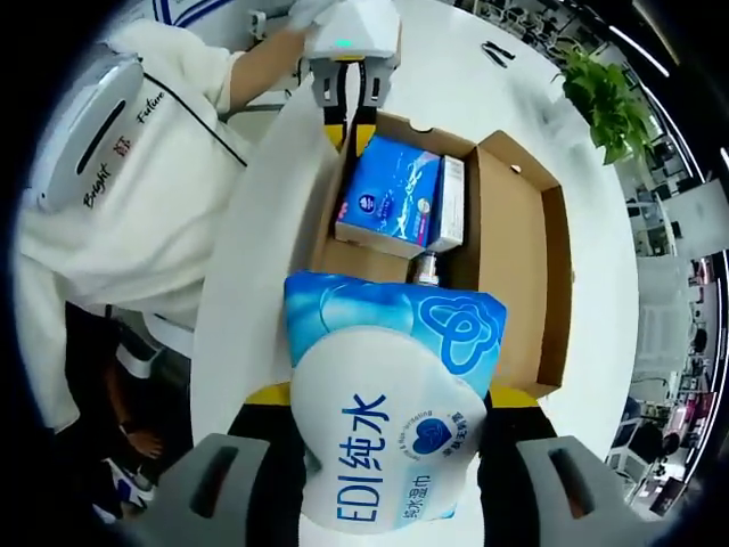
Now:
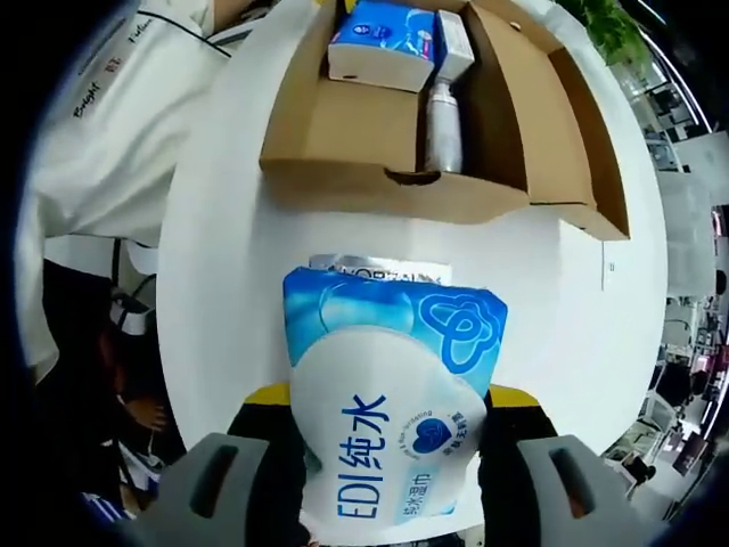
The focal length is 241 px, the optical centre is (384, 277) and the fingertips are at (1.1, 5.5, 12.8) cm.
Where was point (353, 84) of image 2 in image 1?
[355, 247]
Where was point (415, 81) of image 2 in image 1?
[407, 253]
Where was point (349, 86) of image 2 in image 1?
[351, 247]
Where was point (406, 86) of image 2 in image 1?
[399, 254]
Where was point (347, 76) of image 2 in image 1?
[351, 241]
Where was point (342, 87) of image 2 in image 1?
[345, 248]
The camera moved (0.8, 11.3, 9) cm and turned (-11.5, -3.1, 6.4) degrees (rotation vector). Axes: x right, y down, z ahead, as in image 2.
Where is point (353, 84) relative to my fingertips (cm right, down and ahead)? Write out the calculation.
Same point in image 1: (355, 247)
Lens distortion: too large to triangulate
Depth ~ 18.7 cm
Right of the camera ~ -3.1 cm
Down from the camera ~ -19.9 cm
Offset = (right, down, depth) - fingertips = (-3.1, -19.9, 18.7) - (1.1, 5.5, 12.8) = (-4.2, -25.4, 5.9) cm
Between the fingers? no
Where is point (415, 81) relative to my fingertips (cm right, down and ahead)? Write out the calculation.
Same point in image 1: (407, 253)
Lens distortion: too large to triangulate
Depth ~ 17.9 cm
Right of the camera ~ 3.1 cm
Down from the camera ~ -19.6 cm
Offset = (right, down, depth) - fingertips = (3.1, -19.6, 17.9) - (1.1, 5.5, 12.8) = (2.0, -25.1, 5.1) cm
Between the fingers? no
